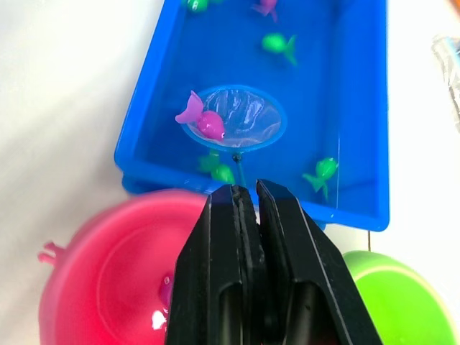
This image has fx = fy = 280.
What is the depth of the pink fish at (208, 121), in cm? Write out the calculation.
True size: about 3.6 cm
Edge pixels: (186, 107), (224, 132)
Size in the image = sqrt((224 - 186)^2 + (132 - 107)^2) = 45 px
Distance = focal length * true size / size in the image = 280 * 3.6 / 45 = 22.4 cm
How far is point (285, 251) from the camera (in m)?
0.061
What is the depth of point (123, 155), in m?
0.178
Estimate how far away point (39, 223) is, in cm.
20.0
